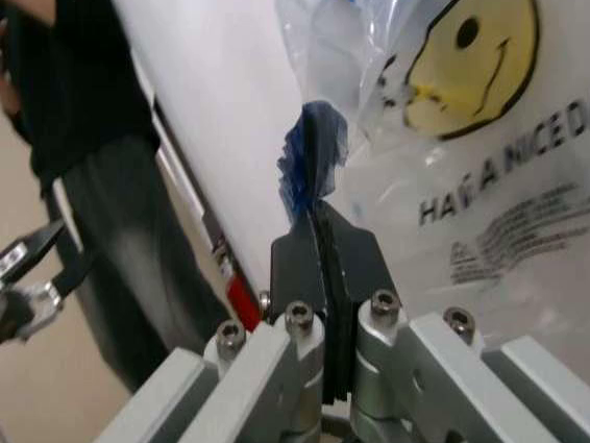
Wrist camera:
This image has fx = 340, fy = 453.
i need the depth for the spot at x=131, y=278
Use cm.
81.1

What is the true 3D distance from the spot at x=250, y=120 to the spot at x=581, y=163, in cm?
50.1

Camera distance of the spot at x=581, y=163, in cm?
28.6

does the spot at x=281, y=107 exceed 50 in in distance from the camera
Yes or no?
No.

